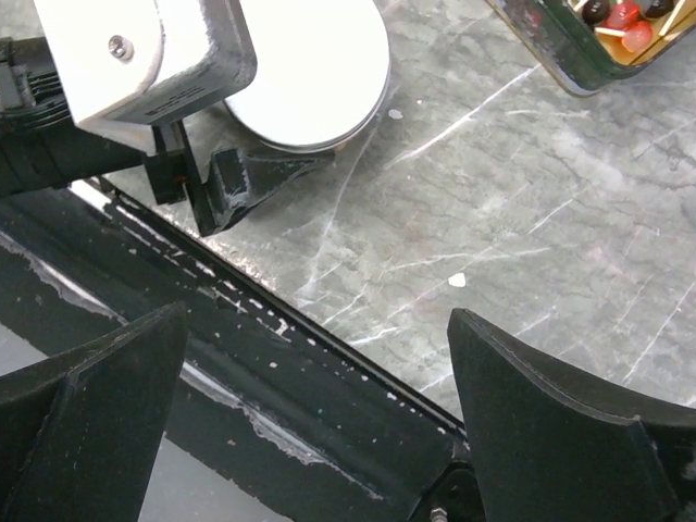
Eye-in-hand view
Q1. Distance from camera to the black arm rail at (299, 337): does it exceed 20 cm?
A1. yes

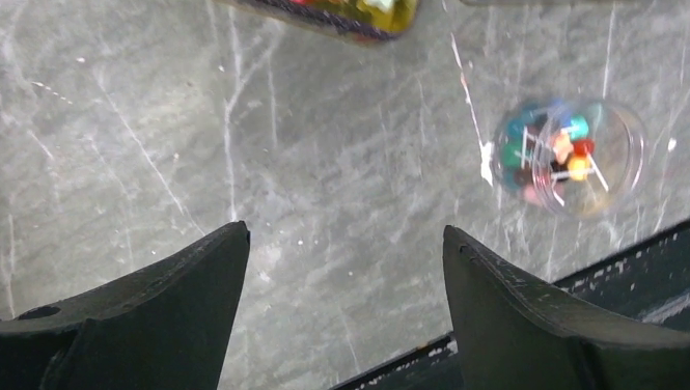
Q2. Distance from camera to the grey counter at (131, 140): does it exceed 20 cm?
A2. yes

